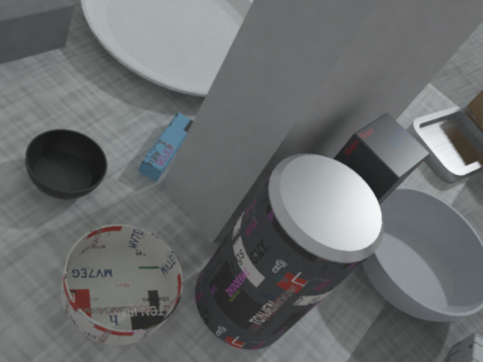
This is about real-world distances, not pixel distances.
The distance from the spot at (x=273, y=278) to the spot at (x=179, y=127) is 17.4 cm.
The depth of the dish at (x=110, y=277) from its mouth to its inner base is 2.0 cm.
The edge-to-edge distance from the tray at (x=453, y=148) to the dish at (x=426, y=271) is 6.9 cm.
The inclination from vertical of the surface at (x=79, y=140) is 13 degrees.
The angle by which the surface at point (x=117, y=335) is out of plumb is 4 degrees.
